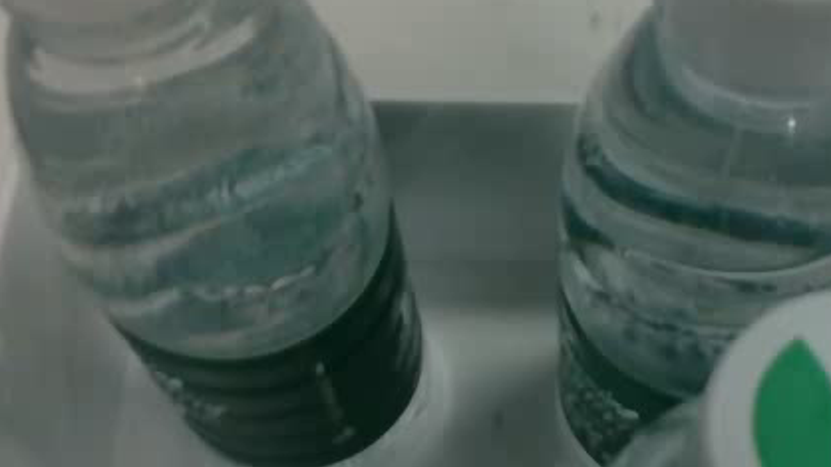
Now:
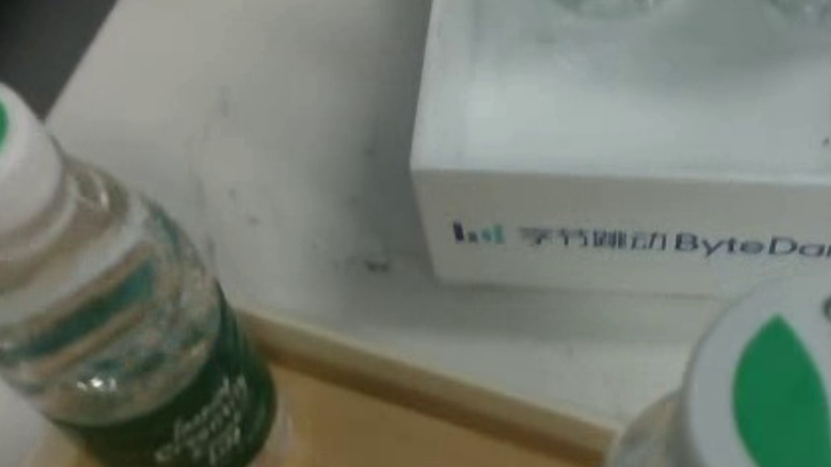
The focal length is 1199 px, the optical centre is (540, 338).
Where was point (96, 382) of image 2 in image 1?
out of view
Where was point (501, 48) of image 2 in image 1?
out of view
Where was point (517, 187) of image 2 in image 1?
out of view
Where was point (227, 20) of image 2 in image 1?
out of view
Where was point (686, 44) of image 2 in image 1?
out of view
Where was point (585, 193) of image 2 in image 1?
out of view
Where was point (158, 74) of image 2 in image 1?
out of view
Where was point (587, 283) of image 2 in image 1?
out of view
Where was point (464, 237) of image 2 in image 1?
out of view
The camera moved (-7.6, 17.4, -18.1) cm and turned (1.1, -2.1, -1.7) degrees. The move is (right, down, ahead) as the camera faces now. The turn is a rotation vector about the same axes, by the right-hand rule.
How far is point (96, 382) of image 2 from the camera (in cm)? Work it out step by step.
Match in image 1: out of view, so can't triangulate
Depth ≈ 30.9 cm
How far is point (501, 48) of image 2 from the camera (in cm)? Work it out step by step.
Match in image 1: out of view, so can't triangulate
Depth ≈ 48.4 cm
